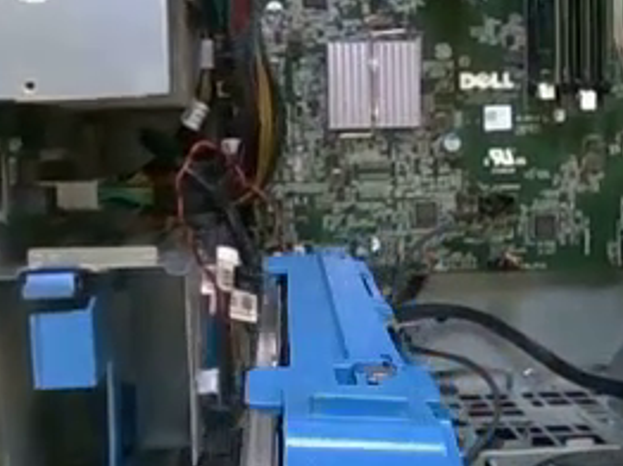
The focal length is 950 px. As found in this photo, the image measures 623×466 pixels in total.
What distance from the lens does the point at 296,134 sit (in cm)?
46.0

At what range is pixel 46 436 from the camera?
394 mm

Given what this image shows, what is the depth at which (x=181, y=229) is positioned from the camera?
1.240ft

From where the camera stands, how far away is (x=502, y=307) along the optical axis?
1.591ft

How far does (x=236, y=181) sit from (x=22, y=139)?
9.6cm

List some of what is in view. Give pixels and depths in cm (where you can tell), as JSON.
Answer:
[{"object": "motherboard", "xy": [533, 36], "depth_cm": 46.0}, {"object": "loose cables", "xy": [607, 383]}]

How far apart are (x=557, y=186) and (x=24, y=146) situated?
261 millimetres

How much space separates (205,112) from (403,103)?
0.095 m

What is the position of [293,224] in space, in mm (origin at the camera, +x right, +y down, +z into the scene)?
(-9, -4, 466)

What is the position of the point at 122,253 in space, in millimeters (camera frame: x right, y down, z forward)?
(-65, 7, 319)

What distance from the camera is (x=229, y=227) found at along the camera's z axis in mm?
394

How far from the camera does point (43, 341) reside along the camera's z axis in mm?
320

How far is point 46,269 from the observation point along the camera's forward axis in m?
0.319

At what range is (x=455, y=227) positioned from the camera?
0.470 m

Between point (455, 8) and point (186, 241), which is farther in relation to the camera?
point (455, 8)

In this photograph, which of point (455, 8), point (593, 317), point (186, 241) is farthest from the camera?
point (593, 317)

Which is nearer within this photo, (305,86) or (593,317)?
(305,86)

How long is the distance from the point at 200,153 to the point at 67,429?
14.0 cm
